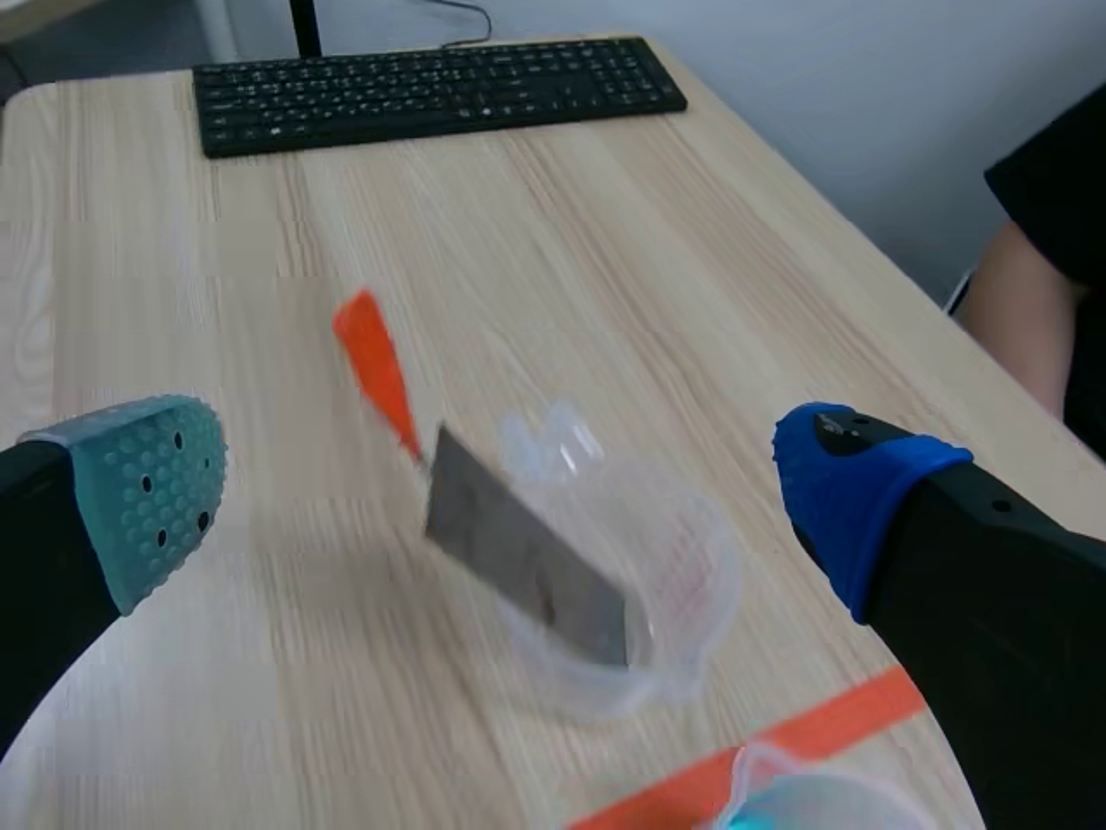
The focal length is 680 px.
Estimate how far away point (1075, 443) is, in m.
0.425
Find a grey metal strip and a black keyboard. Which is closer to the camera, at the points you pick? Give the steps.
Grey metal strip: pixel (522, 550), depth ≈ 25.8 cm
Black keyboard: pixel (434, 89), depth ≈ 58.8 cm
Compare the depths: 25.8 < 58.8
Answer: grey metal strip
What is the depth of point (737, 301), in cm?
47.7
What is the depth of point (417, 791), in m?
0.272
